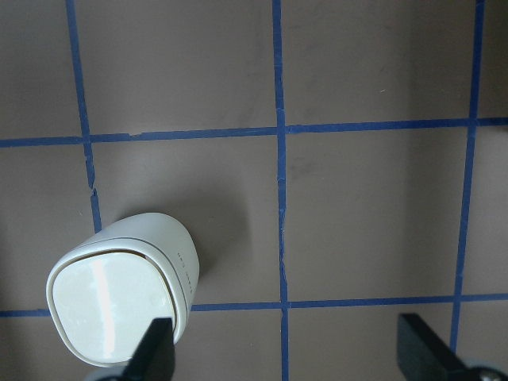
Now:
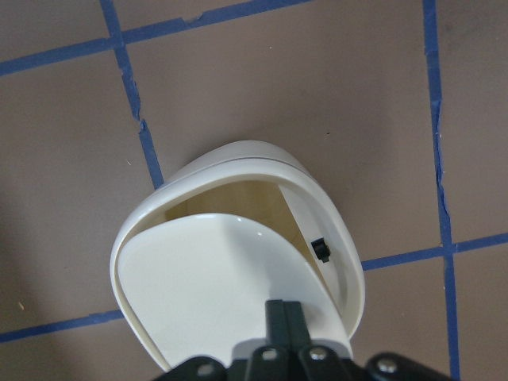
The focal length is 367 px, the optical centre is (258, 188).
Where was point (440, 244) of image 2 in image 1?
[279, 301]
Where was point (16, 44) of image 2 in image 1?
[22, 130]
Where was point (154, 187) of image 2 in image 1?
[94, 232]
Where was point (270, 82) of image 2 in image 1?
[178, 180]
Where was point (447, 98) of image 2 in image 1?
[289, 208]
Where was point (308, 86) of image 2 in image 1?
[202, 187]
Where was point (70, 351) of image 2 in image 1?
[18, 332]
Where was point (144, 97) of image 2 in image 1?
[98, 175]
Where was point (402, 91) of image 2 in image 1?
[261, 199]
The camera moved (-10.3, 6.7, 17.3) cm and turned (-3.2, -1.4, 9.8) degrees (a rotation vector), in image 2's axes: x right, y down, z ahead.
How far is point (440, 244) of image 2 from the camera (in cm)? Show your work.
Same point in image 1: (279, 301)
Lens distortion: small
Without the rotation = (279, 301) rotated by (3.2, 1.4, -9.8) degrees = (305, 273)
Disparity in x = 305 - 440 = -135 px
Pixels from centre = 305 - 258 = 47 px
Depth = (focal length * move right - pixels from centre * move ahead) / disparity = (367 * (-10.3) - 47 * 17.3) / (-135) = (-3780.1 - 813.1) / (-135) = -4593.2 / (-135) = 34.0 cm
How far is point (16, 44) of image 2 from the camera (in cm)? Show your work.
Same point in image 1: (22, 130)
Lens distortion: small
Without the rotation = (22, 130) rotated by (3.2, 1.4, -9.8) degrees = (25, 150)
Disparity in y = 150 - 44 = 106 px
Pixels from centre = 150 - 188 = -38 px
Depth = (focal length * move down - pixels from centre * move ahead) / disparity = (367 * 6.7 - (-38) * 17.3) / 106 = (2458.9 - (-657.4)) / 106 = 3116.3 / 106 = 29.4 cm
